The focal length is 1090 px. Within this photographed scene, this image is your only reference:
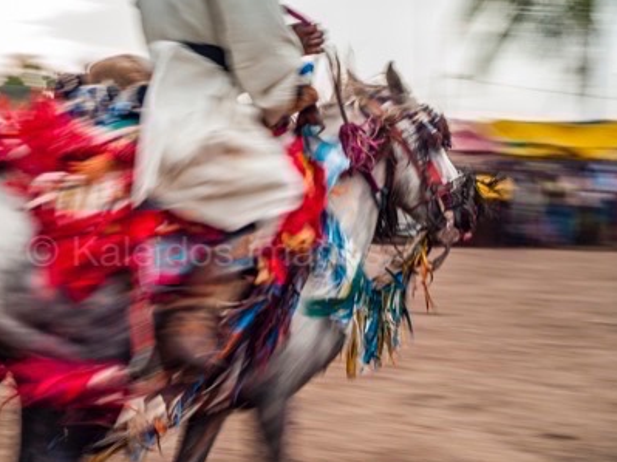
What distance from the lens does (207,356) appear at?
3.50m

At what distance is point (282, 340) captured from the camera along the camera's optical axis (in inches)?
148

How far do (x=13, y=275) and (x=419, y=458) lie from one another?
316 cm

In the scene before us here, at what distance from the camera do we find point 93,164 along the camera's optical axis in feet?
11.0

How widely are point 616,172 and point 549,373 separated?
13.7m

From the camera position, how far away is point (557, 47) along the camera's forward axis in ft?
90.3

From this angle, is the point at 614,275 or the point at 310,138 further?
the point at 614,275

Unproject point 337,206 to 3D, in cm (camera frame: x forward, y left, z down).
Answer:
(406, -11, -9)

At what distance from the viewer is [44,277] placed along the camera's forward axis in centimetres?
322

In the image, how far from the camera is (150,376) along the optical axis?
11.1 feet

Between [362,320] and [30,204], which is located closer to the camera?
[30,204]

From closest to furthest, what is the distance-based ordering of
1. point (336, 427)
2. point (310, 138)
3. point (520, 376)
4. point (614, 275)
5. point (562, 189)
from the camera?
1. point (310, 138)
2. point (336, 427)
3. point (520, 376)
4. point (614, 275)
5. point (562, 189)

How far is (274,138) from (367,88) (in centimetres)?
69

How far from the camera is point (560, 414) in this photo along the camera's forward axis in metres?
6.84

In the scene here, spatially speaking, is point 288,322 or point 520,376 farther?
point 520,376

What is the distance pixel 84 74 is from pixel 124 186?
622 mm

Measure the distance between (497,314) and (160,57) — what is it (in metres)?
7.88

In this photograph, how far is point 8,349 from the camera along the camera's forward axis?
3.22 metres

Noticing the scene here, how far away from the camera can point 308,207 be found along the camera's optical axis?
3.76 m

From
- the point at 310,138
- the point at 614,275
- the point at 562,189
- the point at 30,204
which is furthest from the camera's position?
the point at 562,189

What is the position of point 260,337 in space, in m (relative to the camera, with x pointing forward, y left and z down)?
(3.68, 0.16, 0.36)

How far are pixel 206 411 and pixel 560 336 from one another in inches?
259

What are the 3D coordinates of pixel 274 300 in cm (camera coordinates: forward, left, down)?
(368, 12, 24)
